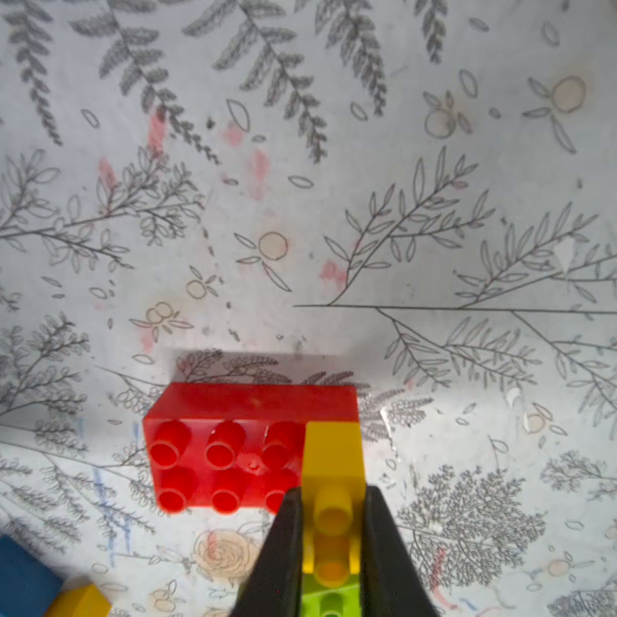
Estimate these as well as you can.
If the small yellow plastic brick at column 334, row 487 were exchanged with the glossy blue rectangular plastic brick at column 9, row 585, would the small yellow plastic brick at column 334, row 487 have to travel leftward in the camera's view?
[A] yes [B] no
A
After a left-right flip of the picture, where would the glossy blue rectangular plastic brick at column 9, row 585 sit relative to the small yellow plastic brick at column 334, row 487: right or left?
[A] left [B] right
B
